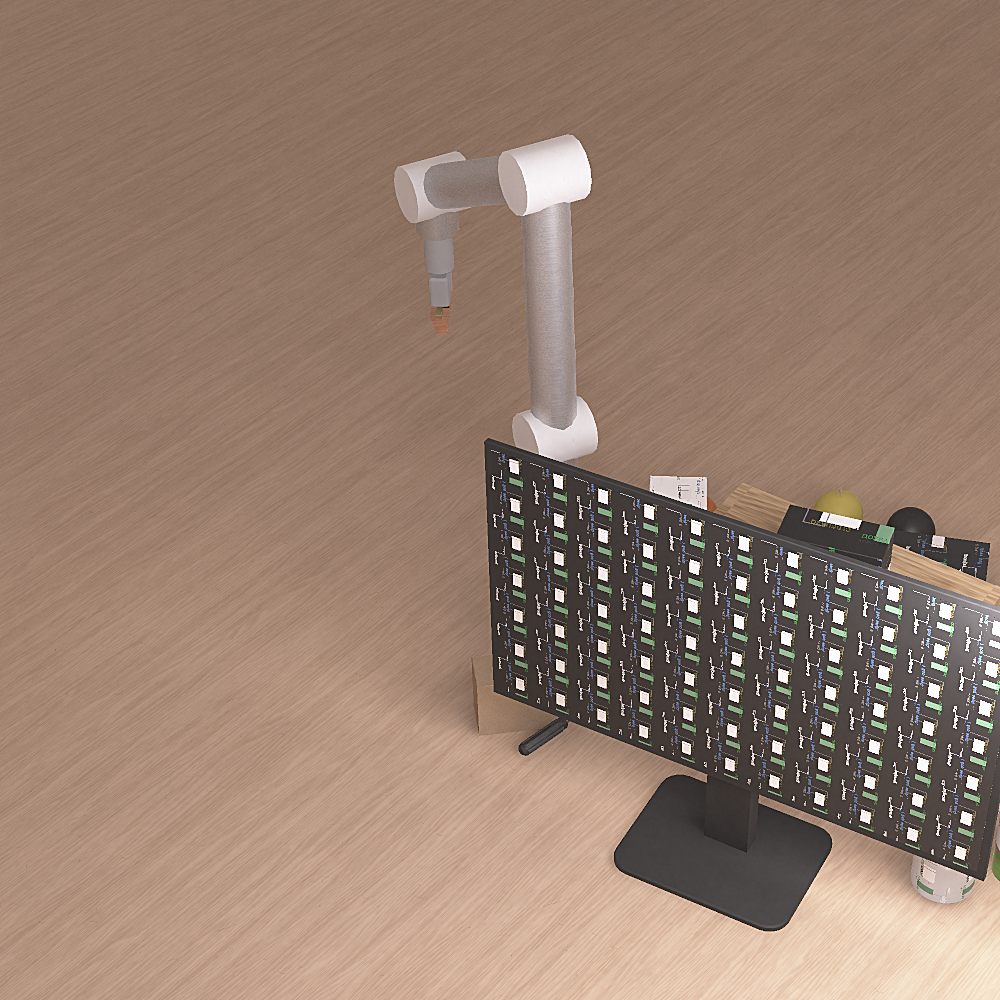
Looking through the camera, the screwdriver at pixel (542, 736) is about 2.57 metres away.
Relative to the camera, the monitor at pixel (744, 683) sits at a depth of 2.25 metres.
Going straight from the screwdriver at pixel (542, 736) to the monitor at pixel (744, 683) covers 0.40 metres.
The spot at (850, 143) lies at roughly 3.72 metres from the camera.
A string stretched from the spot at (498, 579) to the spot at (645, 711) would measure 0.22 metres.
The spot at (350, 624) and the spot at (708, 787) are 0.60 metres apart.
